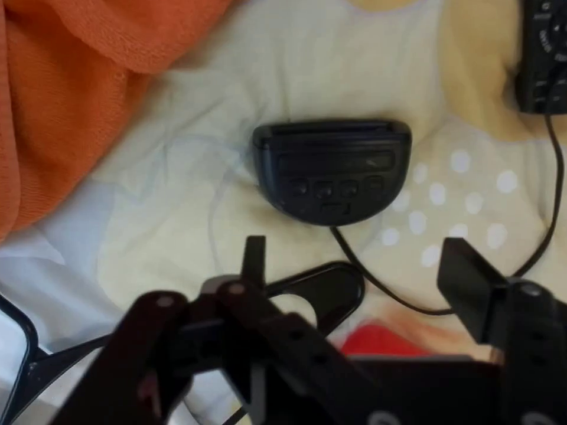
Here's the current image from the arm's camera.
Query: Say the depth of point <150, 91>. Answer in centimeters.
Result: about 26.8 cm
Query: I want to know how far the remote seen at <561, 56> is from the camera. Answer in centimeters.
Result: about 27.5 cm
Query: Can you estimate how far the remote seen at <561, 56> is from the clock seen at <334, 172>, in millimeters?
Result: about 160 mm
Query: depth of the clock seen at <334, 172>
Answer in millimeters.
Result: about 266 mm
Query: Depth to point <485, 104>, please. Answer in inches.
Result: about 11.4 in
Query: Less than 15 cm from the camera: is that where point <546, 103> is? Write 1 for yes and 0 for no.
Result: 0
